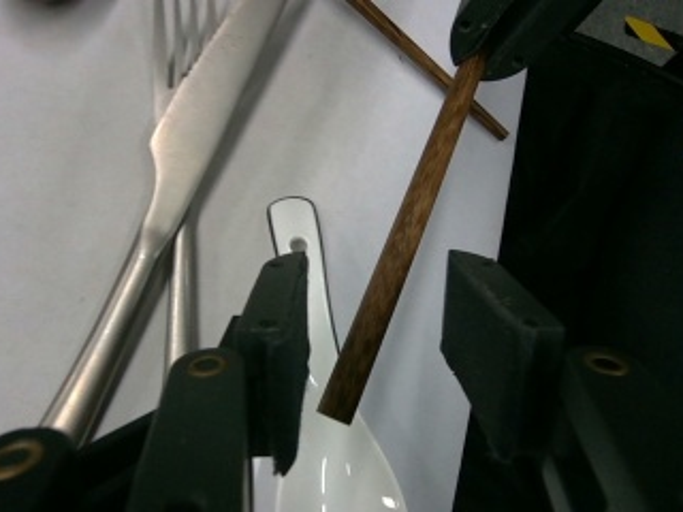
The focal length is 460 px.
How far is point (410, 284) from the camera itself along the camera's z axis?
176 millimetres

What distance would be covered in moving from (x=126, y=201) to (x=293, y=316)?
4.29 inches

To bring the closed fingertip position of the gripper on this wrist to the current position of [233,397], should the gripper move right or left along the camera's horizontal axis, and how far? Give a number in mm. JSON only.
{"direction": "left", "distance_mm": 23}

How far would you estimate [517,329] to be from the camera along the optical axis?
7.1 cm

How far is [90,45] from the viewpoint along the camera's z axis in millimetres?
165

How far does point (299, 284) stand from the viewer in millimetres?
90

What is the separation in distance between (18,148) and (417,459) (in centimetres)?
17.6

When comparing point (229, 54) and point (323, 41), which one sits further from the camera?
point (323, 41)

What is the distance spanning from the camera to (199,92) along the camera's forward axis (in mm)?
156

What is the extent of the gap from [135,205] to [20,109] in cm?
5.1

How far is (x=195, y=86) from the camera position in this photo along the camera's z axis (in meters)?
0.16

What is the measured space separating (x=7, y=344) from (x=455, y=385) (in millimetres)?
154

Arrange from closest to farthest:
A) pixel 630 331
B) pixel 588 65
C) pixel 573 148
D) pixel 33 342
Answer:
pixel 33 342, pixel 630 331, pixel 573 148, pixel 588 65

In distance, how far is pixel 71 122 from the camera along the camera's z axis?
0.16 m

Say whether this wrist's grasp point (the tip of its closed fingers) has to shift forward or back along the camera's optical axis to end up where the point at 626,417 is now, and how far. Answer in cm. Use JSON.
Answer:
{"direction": "back", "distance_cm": 5.6}

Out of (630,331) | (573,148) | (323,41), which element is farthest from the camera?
(573,148)

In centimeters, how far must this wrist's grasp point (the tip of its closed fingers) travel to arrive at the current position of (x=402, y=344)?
6.5

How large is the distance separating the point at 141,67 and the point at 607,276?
0.23 m

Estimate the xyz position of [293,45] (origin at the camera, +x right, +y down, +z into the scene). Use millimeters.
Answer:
(-19, -82, 180)

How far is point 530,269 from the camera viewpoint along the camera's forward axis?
0.24m

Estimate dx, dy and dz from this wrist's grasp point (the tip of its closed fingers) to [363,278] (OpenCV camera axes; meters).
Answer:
(-0.001, 0.001, 0.059)

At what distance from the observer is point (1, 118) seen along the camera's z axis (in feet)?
0.51

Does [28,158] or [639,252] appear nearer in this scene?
[28,158]

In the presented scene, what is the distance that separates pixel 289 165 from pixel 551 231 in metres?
0.15

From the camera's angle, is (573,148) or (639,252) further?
(573,148)

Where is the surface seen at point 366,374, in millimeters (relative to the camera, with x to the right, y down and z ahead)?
(5, 24, 95)

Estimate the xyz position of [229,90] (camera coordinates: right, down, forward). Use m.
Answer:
(-0.039, -0.057, 0.159)
